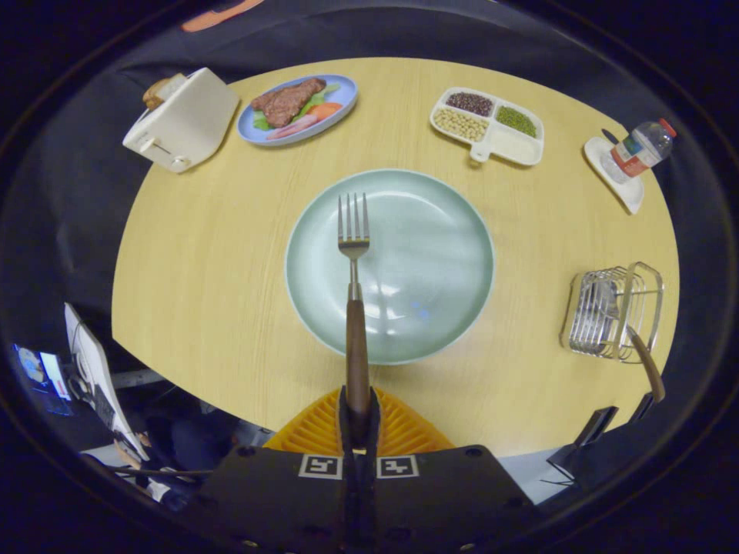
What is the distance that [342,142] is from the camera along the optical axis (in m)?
0.288

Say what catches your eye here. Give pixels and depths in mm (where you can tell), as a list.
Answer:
- wire holder (611,312)
- fork (355,308): 146 mm
- counter (207,269): 282 mm
- plate (438,261): 240 mm

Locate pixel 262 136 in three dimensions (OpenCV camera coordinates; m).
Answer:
(-0.165, -0.252, 0.299)

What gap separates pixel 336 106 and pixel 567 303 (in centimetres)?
44.1

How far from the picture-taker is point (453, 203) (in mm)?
234

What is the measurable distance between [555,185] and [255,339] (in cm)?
44.4

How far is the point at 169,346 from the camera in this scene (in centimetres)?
27.4

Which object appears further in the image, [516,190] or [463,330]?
[516,190]

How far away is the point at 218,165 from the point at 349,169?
0.239 meters

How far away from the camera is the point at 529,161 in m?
0.234

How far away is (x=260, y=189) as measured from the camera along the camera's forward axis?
291mm

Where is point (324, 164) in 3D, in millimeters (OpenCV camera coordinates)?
(-57, -166, 284)

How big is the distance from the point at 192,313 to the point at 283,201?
0.215m

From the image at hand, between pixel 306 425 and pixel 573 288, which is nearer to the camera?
pixel 306 425

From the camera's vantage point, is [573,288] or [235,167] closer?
[573,288]

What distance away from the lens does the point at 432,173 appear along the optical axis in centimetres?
26.4

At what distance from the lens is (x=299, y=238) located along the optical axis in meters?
0.244

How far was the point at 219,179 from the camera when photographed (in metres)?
0.308
